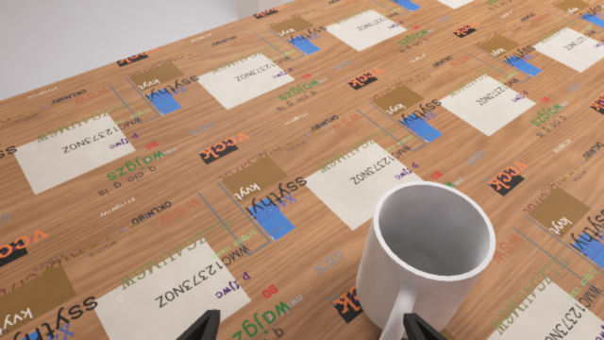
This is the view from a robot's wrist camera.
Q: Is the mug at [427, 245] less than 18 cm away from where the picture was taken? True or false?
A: False
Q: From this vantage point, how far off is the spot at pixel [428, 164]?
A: 42.3 cm
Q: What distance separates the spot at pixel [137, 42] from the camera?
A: 217.4 cm
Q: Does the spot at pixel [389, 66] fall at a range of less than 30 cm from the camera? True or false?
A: False
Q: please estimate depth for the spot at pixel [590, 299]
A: 33.4 cm
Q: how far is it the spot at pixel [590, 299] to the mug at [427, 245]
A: 12.8 cm
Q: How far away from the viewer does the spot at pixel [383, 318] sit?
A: 30.1 cm
